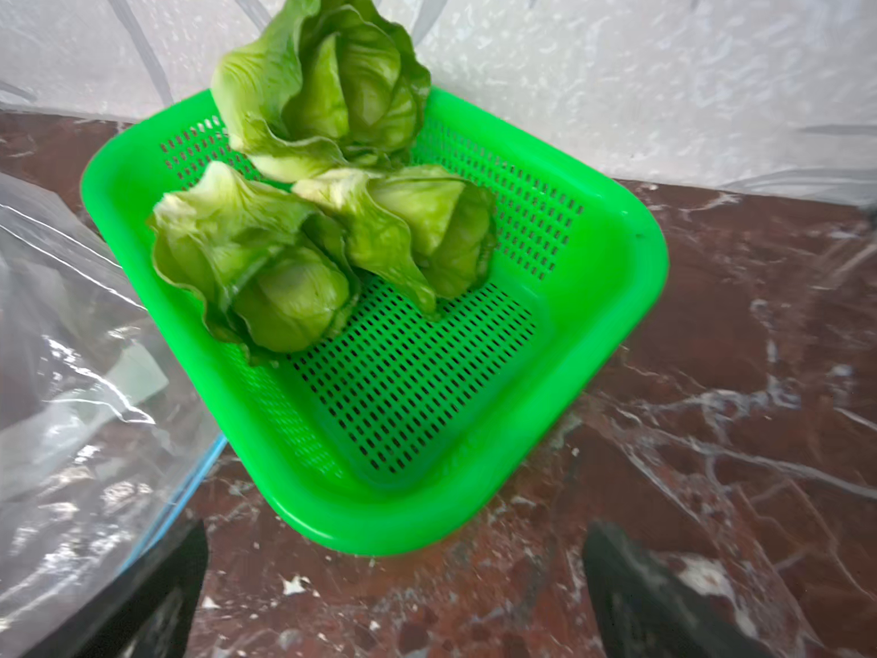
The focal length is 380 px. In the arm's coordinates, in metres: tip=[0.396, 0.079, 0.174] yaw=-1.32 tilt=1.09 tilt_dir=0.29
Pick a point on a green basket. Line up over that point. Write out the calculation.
Green basket: at (391, 423)
Where the gripper would land: (413, 583)
Error right in the image ≈ -0.013 m
Error up in the image ≈ 0.090 m
Image right, in the arm's axes = (cos(yaw), sin(yaw)) = (cos(-1.32), sin(-1.32)) = (0.248, -0.969)
Image up, in the arm's axes = (-sin(yaw), cos(yaw)) = (0.969, 0.248)
Move = error right * image right + error up * image up = -0.013 * (0.248, -0.969) + 0.090 * (0.969, 0.248) = (0.084, 0.035) m
New position = tip + move = (0.396, 0.079) + (0.084, 0.035) = (0.480, 0.114) m
Length of the move = sqrt(0.084^2 + 0.035^2) = 0.091 m
Lined up before the move (within 0.02 m)? 0.091 >= 0.02, so no
